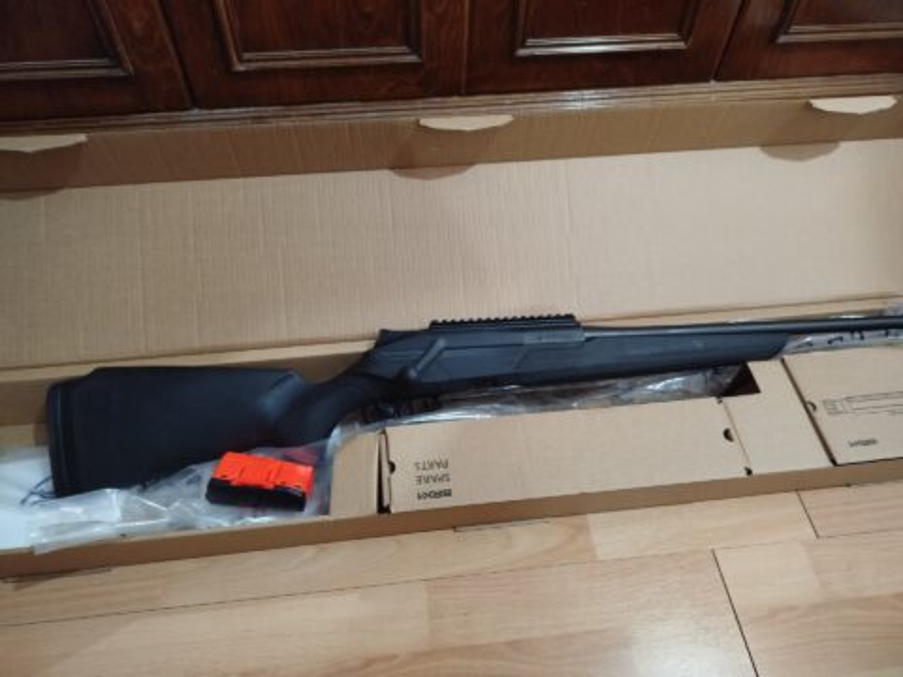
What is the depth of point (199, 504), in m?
0.56
